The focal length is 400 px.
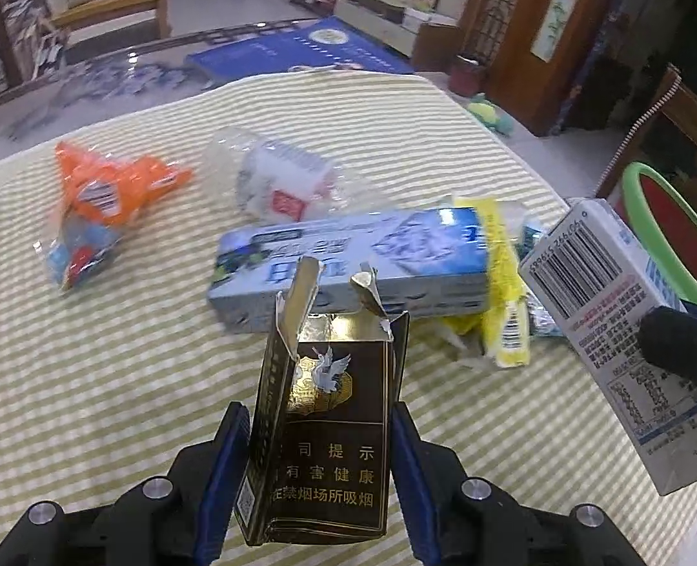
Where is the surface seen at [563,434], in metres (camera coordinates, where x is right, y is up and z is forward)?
(0.144, -0.096, 0.221)

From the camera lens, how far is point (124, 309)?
0.697 ft

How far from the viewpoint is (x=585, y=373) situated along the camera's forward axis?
0.253 m

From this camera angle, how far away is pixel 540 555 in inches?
2.33

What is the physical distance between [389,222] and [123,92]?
384 mm

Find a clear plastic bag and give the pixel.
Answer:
[279,179]

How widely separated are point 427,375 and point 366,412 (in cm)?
13.0

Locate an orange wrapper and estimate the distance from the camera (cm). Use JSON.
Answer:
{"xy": [104, 192], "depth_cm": 19.9}

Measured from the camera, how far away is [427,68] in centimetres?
236.7

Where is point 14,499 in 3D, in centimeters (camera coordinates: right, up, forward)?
(-17.5, -11.1, 13.0)

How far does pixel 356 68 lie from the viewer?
46.3 cm

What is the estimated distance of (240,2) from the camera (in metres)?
2.916

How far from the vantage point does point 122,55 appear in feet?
1.451

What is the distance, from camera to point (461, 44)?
2.243m

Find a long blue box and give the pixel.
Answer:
(356, 263)

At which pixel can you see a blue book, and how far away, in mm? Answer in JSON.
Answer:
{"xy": [304, 50], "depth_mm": 471}

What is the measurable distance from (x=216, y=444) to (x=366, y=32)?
119.49 inches

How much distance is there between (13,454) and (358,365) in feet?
0.655

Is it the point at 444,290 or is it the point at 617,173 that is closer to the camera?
the point at 444,290

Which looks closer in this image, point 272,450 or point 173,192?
point 272,450

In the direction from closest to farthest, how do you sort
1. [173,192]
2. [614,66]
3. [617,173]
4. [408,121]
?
1. [173,192]
2. [408,121]
3. [617,173]
4. [614,66]

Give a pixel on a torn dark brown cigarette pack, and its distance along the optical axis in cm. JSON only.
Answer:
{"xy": [327, 437], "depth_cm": 10.3}
